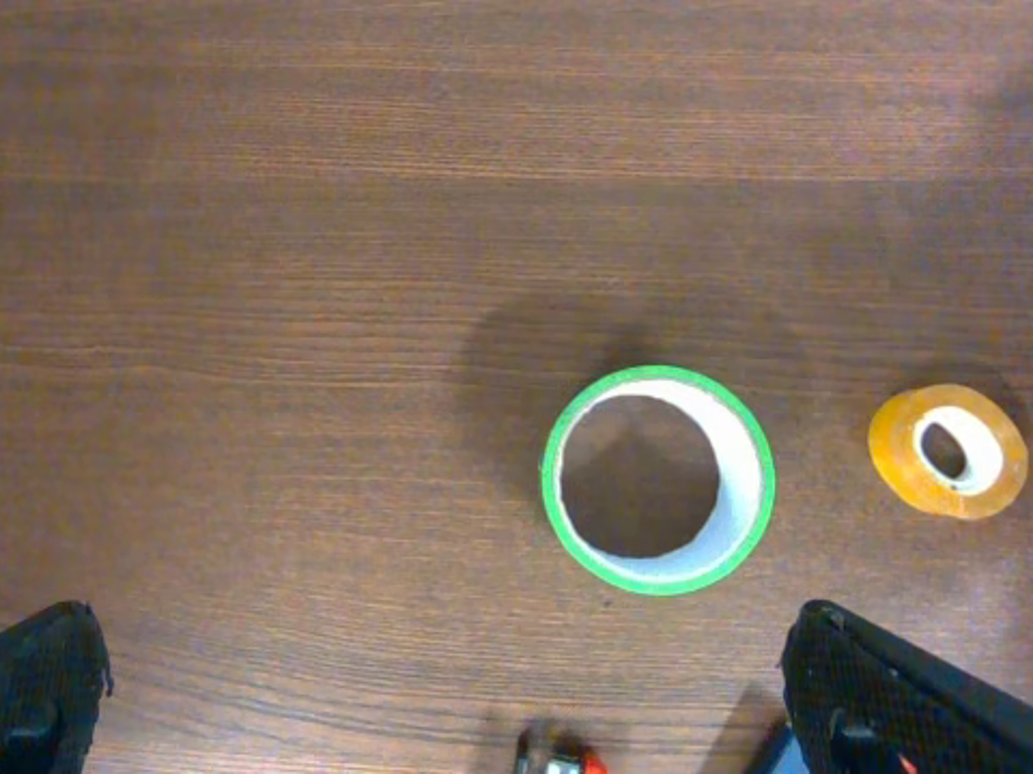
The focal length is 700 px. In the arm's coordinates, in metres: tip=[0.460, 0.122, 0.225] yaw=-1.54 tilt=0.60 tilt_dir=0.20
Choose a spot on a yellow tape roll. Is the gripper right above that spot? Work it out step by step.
Yellow tape roll: pixel (971, 495)
Spot straight below the gripper: (505, 530)
Gap right in the picture ≈ 0.197 m
Gap up in the picture ≈ 0.018 m
Picture right, in the arm's axes = (cos(yaw), sin(yaw)) = (cos(-1.54), sin(-1.54)) = (0.031, -1.000)
Picture up, in the arm's axes = (-sin(yaw), cos(yaw)) = (1.000, 0.031)
Move = gap right * picture right + gap up * picture up = 0.197 * (0.031, -1.000) + 0.018 * (1.000, 0.031) = (0.024, -0.196) m
Goal = tip + move = (0.460, 0.122) + (0.024, -0.196) = (0.484, -0.074) m
Distance to move = sqrt(0.024^2 + (-0.196)^2) = 0.197 m
Lined up (within 0.02 m)? 0.197 >= 0.02, so no
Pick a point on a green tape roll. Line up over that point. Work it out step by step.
Green tape roll: pixel (689, 568)
Spot straight below the gripper: (505, 530)
Gap right in the picture ≈ 0.074 m
Gap up in the picture ≈ -0.011 m
Picture right, in the arm's axes = (cos(yaw), sin(yaw)) = (cos(-1.54), sin(-1.54)) = (0.031, -1.000)
Picture up, in the arm's axes = (-sin(yaw), cos(yaw)) = (1.000, 0.031)
Move = gap right * picture right + gap up * picture up = 0.074 * (0.031, -1.000) + (-0.011) * (1.000, 0.031) = (-0.009, -0.074) m
Goal = tip + move = (0.460, 0.122) + (-0.009, -0.074) = (0.451, 0.048) m
Distance to move = sqrt((-0.009)^2 + (-0.074)^2) = 0.075 m
Lined up already (within 0.02 m)? 0.075 >= 0.02, so no
